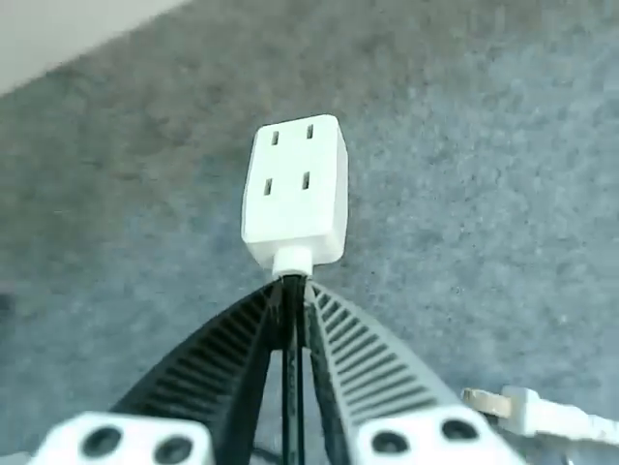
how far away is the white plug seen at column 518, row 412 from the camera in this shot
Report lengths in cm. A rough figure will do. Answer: 13 cm.
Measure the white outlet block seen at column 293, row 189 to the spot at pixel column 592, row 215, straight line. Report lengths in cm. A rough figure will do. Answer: 11 cm.
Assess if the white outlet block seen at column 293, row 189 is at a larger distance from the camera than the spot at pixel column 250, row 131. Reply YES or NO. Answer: NO.
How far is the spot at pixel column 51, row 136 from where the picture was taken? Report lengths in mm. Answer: 209 mm.
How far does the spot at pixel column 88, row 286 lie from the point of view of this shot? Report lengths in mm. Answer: 189 mm.
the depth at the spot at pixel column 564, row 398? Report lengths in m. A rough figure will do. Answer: 0.14 m.
